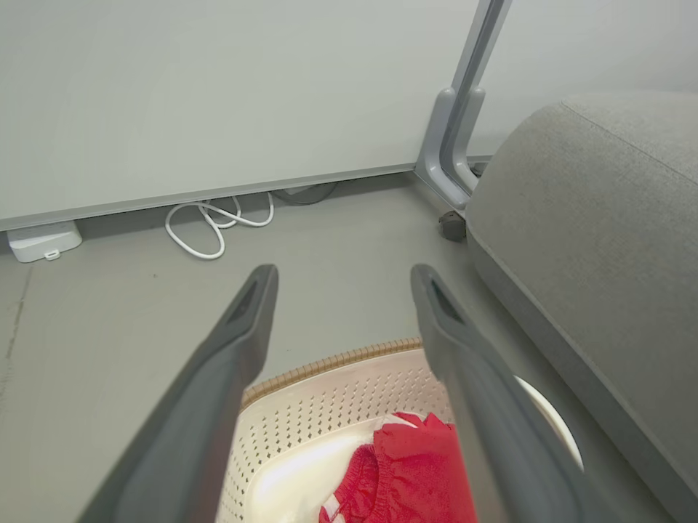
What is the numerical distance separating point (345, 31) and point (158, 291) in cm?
48.8

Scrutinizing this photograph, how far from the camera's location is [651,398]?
350 mm

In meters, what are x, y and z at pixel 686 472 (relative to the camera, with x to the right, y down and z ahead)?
(0.333, 0.210, 0.327)

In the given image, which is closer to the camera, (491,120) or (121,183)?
(121,183)

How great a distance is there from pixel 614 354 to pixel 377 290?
1.121 ft

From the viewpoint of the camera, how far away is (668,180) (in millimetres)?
326

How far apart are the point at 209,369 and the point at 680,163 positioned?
1.492ft

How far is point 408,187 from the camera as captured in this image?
843 mm

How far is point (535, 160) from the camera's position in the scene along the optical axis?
1.452 ft

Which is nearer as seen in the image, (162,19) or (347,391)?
(347,391)

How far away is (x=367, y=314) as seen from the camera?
0.578 meters

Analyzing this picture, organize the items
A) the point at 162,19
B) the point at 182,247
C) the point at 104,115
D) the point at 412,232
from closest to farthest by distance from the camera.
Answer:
the point at 162,19 → the point at 104,115 → the point at 182,247 → the point at 412,232

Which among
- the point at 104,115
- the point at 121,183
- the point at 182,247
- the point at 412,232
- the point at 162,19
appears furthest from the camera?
the point at 412,232

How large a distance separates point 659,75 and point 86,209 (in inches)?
53.10

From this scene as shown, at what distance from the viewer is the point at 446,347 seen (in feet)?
0.243

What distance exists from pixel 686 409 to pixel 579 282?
15.4 centimetres

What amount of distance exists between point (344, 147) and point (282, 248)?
222 mm

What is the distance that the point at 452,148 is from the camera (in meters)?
0.773

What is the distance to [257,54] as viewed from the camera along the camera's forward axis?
1.597 feet

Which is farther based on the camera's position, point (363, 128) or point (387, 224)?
point (387, 224)

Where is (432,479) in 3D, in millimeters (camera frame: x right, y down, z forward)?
(78, 203, 327)

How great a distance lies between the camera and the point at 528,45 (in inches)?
26.02

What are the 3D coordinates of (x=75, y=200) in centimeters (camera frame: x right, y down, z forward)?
(-41.3, -9.3, 52.8)
